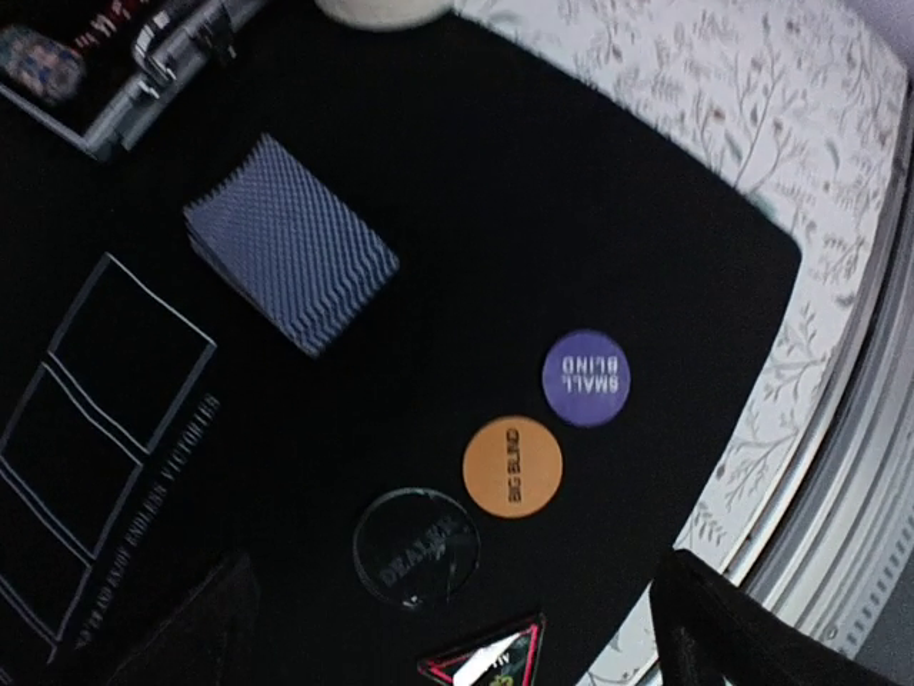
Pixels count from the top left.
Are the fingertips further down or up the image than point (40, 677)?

Up

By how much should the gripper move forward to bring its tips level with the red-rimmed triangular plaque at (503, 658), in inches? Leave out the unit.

2.4

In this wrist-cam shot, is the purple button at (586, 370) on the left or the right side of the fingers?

right

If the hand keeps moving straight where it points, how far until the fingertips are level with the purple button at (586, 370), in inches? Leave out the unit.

6.0

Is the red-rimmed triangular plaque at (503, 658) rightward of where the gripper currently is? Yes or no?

Yes

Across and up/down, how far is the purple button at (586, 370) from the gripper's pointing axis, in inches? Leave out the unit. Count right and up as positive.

[2.7, -1.4]

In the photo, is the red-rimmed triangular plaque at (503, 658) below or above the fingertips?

Below

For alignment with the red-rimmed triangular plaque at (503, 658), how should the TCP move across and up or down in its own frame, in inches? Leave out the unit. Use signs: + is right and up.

[1.0, -6.2]

